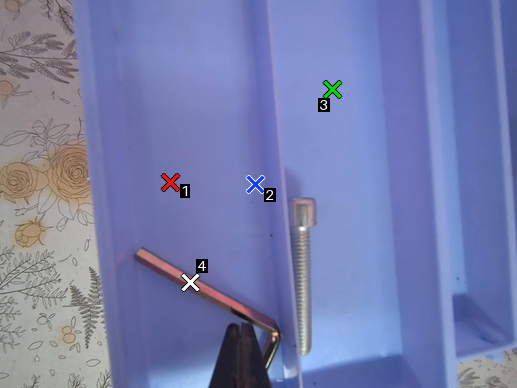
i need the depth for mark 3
10.8cm.

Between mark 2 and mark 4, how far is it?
4.5cm.

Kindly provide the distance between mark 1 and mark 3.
7.9cm.

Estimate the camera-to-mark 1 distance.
9.0cm.

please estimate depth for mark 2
9.8cm.

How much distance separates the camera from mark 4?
9.1cm.

